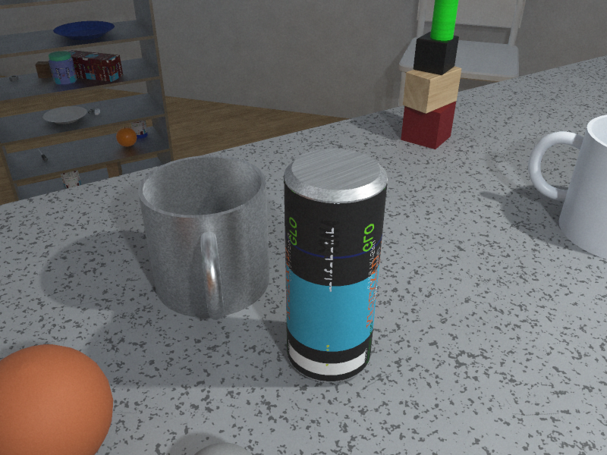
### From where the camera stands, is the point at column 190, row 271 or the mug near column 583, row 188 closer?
point at column 190, row 271

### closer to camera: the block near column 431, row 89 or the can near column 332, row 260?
can

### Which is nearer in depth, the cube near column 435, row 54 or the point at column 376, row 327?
point at column 376, row 327

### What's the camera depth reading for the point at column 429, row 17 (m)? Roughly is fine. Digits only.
2.40

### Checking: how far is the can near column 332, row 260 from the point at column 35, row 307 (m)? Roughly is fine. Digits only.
0.23

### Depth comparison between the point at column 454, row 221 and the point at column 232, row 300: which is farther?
point at column 454, row 221

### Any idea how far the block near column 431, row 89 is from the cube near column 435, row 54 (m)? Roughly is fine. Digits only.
0.03

